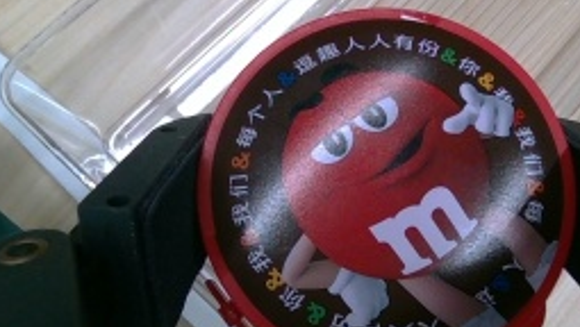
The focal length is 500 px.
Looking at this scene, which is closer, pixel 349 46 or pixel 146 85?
pixel 349 46

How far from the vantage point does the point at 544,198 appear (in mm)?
79

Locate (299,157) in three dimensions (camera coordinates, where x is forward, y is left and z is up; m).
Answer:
(0.084, -0.002, 0.001)

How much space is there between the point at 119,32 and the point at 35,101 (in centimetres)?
4.7

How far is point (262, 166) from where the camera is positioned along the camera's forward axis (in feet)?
0.280

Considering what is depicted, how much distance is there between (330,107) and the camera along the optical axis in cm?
8.5

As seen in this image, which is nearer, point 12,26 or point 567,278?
point 567,278

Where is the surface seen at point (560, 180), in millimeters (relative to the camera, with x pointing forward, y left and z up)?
(79, -46, -3)

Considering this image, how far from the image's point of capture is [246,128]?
8.7 centimetres

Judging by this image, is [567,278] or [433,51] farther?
[567,278]

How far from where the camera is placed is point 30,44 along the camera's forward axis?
236mm

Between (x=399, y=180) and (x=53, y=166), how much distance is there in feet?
0.611

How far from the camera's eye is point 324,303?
8.1 centimetres

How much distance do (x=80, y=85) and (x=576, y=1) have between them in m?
0.245

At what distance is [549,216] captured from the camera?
0.258 feet

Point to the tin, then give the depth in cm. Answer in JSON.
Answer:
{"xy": [387, 191], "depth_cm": 8.1}

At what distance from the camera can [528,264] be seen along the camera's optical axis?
78mm

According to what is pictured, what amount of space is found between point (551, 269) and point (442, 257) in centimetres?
1.8
